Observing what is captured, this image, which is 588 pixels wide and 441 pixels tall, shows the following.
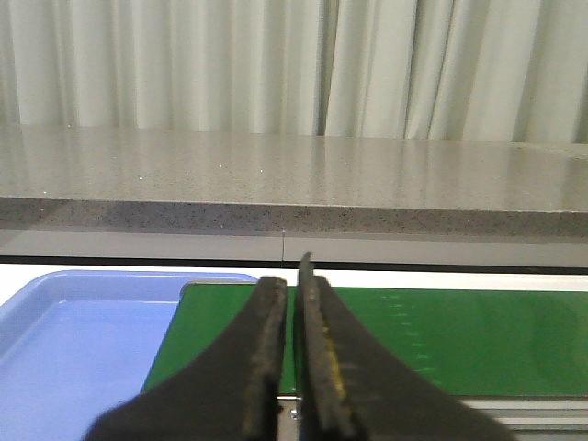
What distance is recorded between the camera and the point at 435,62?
3.765 feet

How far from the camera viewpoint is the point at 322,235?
628 millimetres

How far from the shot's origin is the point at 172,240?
62.7 cm

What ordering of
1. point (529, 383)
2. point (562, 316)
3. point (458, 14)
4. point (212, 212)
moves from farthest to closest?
1. point (458, 14)
2. point (212, 212)
3. point (562, 316)
4. point (529, 383)

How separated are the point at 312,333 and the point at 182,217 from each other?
0.548 meters

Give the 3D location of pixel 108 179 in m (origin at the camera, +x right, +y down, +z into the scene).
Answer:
(-0.287, -0.032, 0.699)

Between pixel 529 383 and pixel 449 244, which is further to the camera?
pixel 449 244

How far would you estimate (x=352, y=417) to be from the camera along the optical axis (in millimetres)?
61

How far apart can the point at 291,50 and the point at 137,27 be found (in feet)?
1.233

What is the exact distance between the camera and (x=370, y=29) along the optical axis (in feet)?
3.708

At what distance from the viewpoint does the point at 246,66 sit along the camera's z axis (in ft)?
3.757

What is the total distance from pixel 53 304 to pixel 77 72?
774 mm

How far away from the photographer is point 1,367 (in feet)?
1.356

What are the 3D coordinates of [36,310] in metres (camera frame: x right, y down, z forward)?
(-0.280, 0.120, 0.493)

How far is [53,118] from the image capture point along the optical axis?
3.819 ft

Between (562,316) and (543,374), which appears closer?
(543,374)

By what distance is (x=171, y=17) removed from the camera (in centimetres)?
111.3

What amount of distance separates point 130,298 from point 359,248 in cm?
30.6

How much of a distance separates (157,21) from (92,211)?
26.56 inches

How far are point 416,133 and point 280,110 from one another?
14.50 inches

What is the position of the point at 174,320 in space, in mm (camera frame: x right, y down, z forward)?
(-103, 102, 385)

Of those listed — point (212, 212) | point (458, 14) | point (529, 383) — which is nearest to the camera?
point (529, 383)

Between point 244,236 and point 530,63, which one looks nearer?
point 244,236
